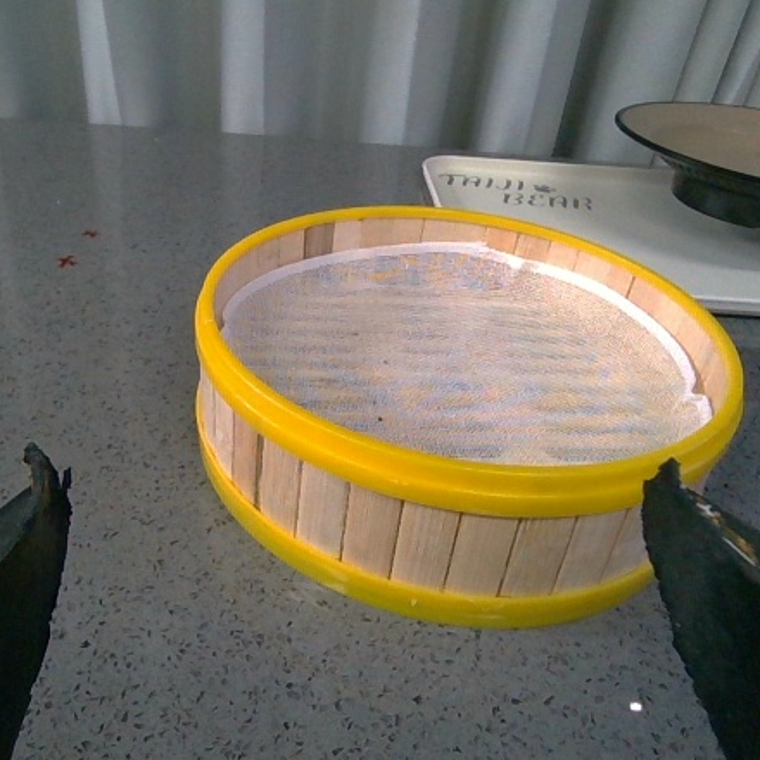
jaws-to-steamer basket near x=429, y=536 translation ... right: 4 centimeters, down: 9 centimeters and forward: 8 centimeters
